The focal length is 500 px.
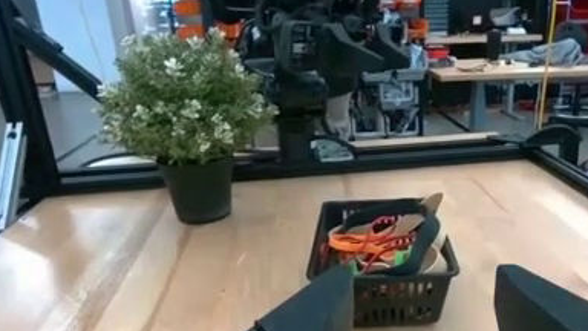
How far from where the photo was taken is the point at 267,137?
2.479 feet

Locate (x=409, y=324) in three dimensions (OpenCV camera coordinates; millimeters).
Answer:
(90, 123, 371)

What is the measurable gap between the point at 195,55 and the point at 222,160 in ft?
0.382

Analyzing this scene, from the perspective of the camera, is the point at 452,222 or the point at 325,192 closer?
the point at 452,222

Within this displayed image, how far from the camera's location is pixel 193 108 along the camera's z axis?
52.6 centimetres

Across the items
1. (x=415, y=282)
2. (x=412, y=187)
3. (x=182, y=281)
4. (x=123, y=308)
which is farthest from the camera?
(x=412, y=187)

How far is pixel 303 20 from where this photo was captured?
2.048ft

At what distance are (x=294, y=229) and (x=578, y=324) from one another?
514mm

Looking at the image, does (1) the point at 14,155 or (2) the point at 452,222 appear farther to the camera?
(1) the point at 14,155

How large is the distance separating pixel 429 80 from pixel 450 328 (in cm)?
218.1

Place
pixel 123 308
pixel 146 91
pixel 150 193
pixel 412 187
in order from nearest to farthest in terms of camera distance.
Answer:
1. pixel 123 308
2. pixel 146 91
3. pixel 412 187
4. pixel 150 193

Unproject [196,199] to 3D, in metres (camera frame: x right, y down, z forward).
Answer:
(-0.109, 0.041, 0.599)

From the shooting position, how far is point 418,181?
0.697 m

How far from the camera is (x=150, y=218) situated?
652 mm

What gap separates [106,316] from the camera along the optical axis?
439 millimetres

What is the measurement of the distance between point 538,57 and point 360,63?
7.604ft

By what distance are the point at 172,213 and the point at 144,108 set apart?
0.560 feet

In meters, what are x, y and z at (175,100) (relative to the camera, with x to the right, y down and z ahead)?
(-0.118, -0.066, 0.543)

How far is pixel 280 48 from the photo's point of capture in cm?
56.6

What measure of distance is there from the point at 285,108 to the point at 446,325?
1.396 feet

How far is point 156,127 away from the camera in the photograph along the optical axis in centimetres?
54.0

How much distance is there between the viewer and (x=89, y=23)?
203.74 inches

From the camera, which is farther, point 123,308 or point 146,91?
point 146,91
